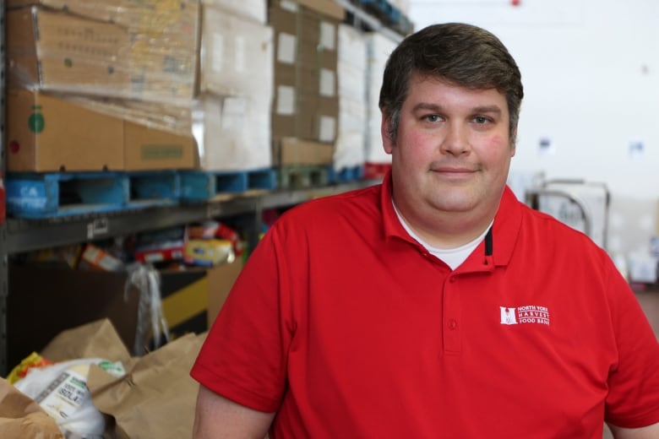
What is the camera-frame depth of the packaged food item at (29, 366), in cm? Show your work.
Opposite edges: (7, 380), (47, 359)
True span parallel to the image plane: about 14.7 cm
Apparent span = sqrt((47 - 7)^2 + (380 - 359)^2) = 45 px
Focal length: about 750 px
Distance from the camera = focal length * true span / apparent span = 750 * 14.7 / 45 = 245.0 cm
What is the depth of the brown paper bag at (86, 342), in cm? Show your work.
Opposite edges: (40, 353), (131, 357)
True span parallel to the image plane: about 32.0 cm
Apparent span = sqrt((131 - 40)^2 + (357 - 353)^2) = 91 px
Distance from the camera = focal length * true span / apparent span = 750 * 32.0 / 91 = 263.7 cm
